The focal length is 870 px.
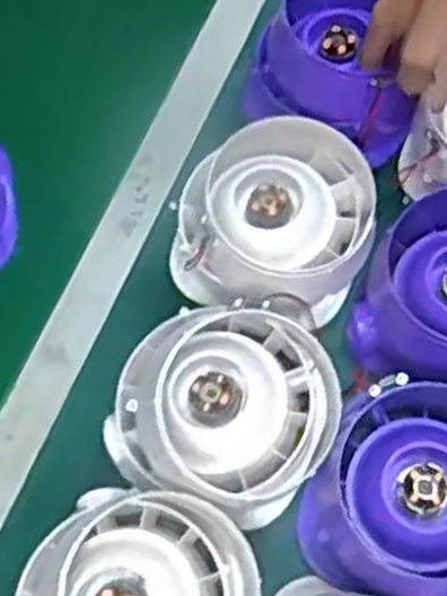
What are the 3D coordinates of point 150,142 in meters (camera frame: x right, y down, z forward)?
(-0.059, -0.128, 0.719)

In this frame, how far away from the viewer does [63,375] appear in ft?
2.08

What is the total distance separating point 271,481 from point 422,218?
216mm

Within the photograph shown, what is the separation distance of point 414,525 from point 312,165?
10.63 inches

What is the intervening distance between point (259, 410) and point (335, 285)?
11.0cm

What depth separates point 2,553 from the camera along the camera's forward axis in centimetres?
60.1

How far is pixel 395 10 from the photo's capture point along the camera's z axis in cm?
54.4

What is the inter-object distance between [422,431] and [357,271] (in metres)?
0.13

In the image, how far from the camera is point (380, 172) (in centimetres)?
66.7

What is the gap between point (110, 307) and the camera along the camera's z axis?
0.65 metres

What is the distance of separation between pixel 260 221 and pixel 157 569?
23.8cm

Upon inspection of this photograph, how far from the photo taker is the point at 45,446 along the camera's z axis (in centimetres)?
62.3

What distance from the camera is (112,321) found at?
0.65m

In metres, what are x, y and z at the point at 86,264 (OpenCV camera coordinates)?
(-0.107, -0.027, 0.696)

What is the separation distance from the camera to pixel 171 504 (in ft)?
1.81

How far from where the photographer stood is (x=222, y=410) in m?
0.56

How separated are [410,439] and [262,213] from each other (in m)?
0.18

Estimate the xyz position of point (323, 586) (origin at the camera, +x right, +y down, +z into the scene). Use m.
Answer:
(0.064, 0.185, 0.557)
